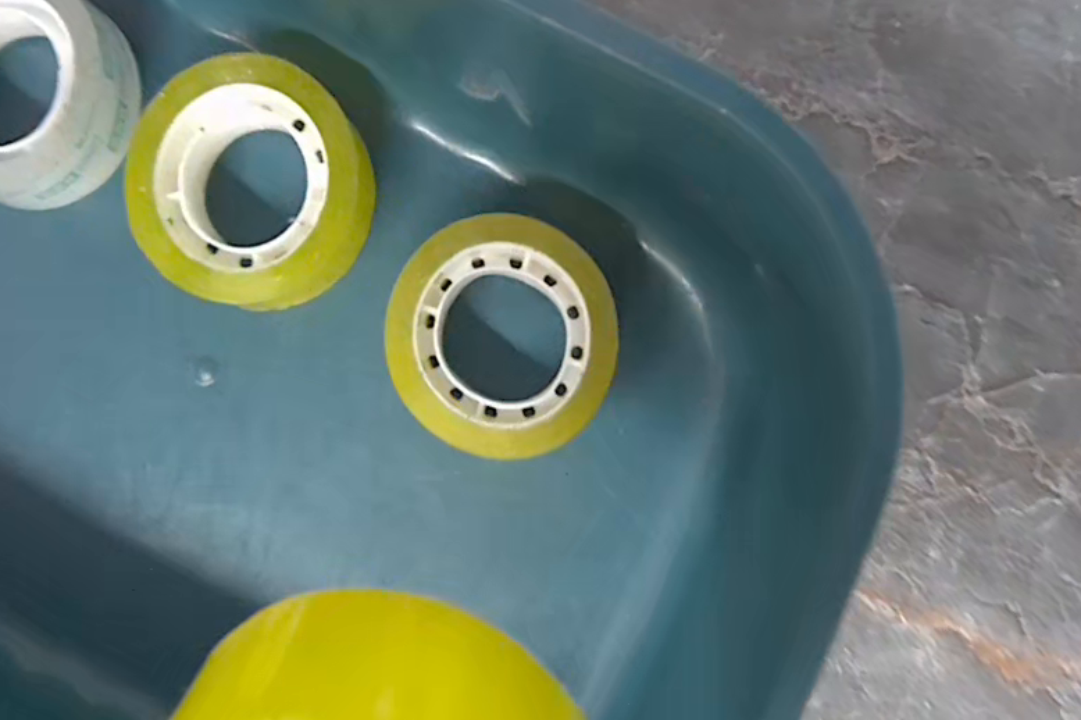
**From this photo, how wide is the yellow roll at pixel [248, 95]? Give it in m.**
The yellow roll at pixel [248, 95]: about 0.050m.

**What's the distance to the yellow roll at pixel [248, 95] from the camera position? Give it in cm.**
Approximately 19.3cm.

